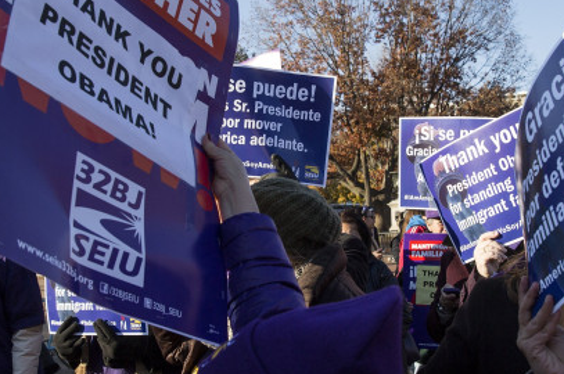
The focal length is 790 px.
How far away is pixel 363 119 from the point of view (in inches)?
1312

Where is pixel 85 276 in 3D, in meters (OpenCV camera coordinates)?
(-0.42, 0.19, 1.75)

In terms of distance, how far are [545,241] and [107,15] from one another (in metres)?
1.18

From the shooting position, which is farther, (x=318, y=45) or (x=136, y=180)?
(x=318, y=45)

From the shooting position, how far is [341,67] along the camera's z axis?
3379cm

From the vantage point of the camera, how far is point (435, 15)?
33150mm

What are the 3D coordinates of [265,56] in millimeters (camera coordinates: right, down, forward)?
(-124, -1013, 6173)

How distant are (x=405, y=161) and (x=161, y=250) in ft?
22.3

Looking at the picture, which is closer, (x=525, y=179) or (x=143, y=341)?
(x=525, y=179)

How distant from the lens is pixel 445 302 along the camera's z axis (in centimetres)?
513

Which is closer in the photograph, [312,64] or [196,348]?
[196,348]

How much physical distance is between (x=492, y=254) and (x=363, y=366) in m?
2.52

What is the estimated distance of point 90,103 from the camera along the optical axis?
1.87 metres

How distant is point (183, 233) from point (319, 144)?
414cm

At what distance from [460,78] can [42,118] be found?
1332 inches

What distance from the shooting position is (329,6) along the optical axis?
3366 cm

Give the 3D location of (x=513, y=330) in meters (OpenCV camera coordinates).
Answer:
(0.73, 0.45, 2.44)

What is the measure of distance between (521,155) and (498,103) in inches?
1305

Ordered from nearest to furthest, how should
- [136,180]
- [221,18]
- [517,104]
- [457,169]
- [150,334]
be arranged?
[136,180]
[221,18]
[150,334]
[457,169]
[517,104]

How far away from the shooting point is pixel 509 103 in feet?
112

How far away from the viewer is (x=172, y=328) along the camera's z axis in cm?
198

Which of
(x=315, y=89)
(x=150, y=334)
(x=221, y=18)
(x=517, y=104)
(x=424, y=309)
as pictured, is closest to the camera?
(x=221, y=18)

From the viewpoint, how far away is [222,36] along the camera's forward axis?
90.1 inches
